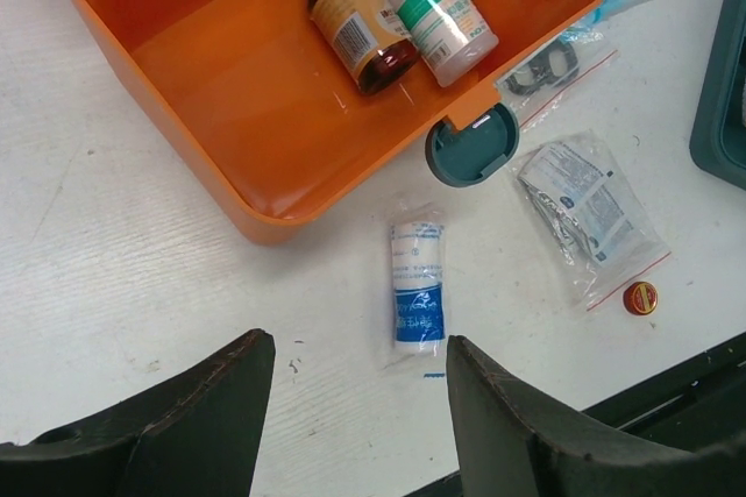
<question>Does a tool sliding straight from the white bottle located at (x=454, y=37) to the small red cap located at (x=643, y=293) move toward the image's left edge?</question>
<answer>no</answer>
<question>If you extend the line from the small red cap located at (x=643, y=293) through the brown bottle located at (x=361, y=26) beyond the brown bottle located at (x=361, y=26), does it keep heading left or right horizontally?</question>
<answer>left</answer>
